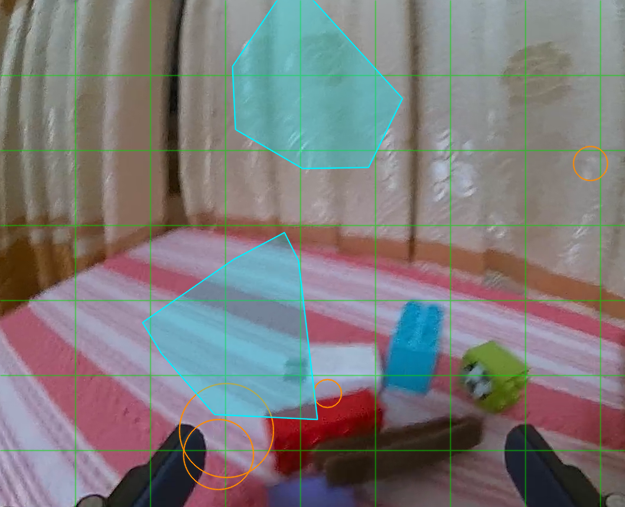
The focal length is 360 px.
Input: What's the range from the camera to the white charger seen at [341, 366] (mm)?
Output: 220 millimetres
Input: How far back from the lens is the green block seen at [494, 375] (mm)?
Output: 201 millimetres
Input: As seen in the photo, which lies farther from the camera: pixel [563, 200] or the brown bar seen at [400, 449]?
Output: pixel [563, 200]
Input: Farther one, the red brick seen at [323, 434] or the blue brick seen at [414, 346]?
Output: the blue brick
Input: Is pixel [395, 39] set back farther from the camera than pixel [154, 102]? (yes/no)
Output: no
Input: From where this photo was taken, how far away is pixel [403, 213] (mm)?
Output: 422 millimetres
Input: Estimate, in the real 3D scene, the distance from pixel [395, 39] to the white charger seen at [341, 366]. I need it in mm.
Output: 345 millimetres
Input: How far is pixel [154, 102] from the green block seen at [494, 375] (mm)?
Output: 572 millimetres
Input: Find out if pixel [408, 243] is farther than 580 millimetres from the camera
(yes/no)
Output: no
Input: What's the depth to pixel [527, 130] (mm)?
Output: 342 millimetres
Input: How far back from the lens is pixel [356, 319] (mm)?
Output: 323 millimetres
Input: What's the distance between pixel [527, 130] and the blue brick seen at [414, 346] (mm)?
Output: 297 millimetres
